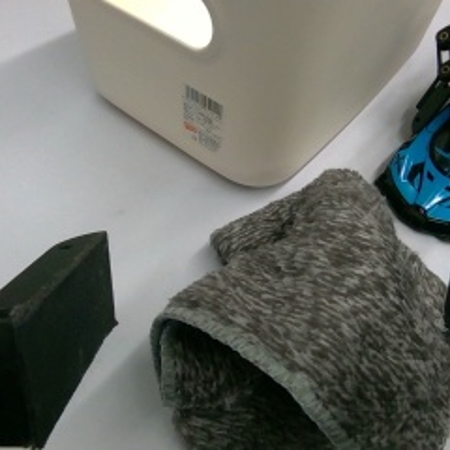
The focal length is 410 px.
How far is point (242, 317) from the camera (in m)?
0.12
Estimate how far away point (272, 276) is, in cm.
14.4
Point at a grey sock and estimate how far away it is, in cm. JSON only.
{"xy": [325, 317], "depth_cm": 12.3}
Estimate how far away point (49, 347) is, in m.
0.07
